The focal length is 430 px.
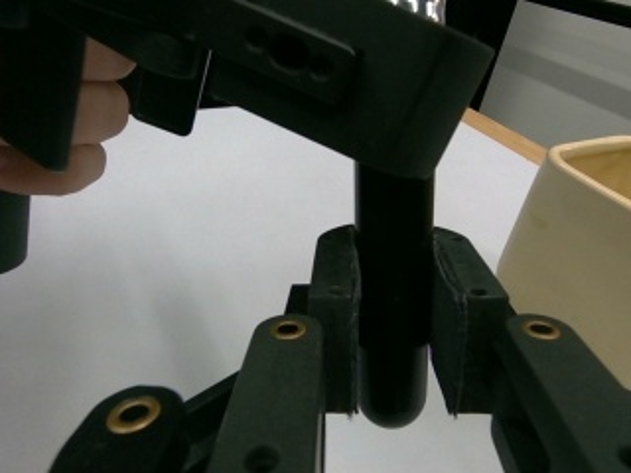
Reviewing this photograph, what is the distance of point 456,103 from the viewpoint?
2.72 inches

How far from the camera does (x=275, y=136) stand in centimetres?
42.2

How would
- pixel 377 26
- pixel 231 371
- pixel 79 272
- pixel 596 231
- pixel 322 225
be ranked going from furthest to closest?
pixel 322 225
pixel 79 272
pixel 231 371
pixel 596 231
pixel 377 26

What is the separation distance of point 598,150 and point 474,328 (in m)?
0.175

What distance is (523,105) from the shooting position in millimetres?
1564

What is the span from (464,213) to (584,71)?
4.454 feet

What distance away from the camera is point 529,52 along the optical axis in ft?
4.899

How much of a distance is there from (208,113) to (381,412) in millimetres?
417

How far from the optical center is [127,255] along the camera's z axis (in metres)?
0.270

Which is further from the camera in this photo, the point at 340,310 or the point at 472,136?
the point at 472,136

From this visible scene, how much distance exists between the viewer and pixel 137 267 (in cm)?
26.2

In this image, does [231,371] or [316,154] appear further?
[316,154]

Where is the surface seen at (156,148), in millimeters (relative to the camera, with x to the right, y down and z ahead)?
(-135, -75, 381)

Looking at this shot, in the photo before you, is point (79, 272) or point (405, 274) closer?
point (405, 274)

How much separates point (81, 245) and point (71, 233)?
0.015 metres

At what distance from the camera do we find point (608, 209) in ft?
0.490

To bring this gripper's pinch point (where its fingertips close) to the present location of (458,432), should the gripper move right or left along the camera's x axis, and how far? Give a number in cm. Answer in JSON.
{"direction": "right", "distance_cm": 4.5}

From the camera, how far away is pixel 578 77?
134.8cm

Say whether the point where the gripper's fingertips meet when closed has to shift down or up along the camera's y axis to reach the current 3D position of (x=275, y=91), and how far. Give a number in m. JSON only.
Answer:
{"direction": "up", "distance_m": 0.030}

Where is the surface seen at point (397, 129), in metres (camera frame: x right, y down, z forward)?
(0.013, -0.017, 0.067)

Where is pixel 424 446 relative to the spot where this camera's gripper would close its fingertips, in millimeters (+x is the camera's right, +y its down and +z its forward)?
(29, 85, 71)

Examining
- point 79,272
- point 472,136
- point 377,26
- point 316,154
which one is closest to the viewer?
point 377,26

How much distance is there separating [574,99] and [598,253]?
152.2 centimetres

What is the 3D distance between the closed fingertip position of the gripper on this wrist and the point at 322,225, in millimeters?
198

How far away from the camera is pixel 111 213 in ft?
0.988

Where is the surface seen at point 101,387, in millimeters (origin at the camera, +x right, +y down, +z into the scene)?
(-94, 67, 198)

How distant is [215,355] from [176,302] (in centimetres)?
4.4
